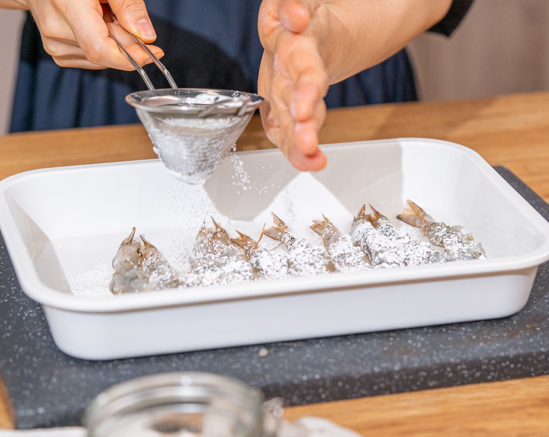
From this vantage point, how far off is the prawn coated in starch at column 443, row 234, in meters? 0.535m
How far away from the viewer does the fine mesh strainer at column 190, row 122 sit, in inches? 19.1in
